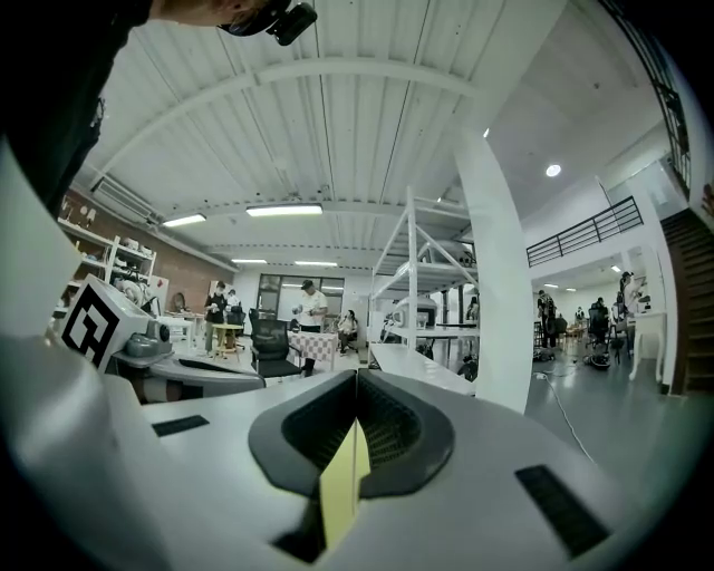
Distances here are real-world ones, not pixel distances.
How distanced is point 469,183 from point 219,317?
4.05 m

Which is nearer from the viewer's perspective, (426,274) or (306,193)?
(426,274)

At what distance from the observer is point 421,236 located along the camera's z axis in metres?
1.47

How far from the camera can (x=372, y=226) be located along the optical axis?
10.437ft

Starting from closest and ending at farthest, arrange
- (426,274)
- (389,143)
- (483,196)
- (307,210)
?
(483,196), (426,274), (389,143), (307,210)

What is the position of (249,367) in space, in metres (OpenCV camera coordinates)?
(-1.925, 1.459, 2.520)

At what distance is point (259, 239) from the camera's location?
12.622ft

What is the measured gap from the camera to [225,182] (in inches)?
74.68

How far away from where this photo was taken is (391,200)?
237.2 cm

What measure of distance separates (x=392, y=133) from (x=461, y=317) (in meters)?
6.25

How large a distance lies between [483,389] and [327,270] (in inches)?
177.99

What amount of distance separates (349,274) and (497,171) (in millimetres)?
4247

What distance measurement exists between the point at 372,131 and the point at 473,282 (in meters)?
1.65

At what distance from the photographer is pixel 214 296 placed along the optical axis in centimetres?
267.7

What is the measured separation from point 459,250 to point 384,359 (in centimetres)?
135.5

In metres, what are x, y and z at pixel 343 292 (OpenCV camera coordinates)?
(-0.424, 0.211, 4.827)

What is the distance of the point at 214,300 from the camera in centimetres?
265.2

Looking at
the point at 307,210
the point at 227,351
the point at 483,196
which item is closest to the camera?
the point at 483,196

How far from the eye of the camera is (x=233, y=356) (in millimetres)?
2932

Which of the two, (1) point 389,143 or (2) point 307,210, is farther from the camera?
(2) point 307,210

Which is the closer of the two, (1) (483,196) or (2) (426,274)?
(1) (483,196)

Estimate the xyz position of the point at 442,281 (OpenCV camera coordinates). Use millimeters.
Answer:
(742, -34, 1387)

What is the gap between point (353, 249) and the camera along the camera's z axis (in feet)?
13.99
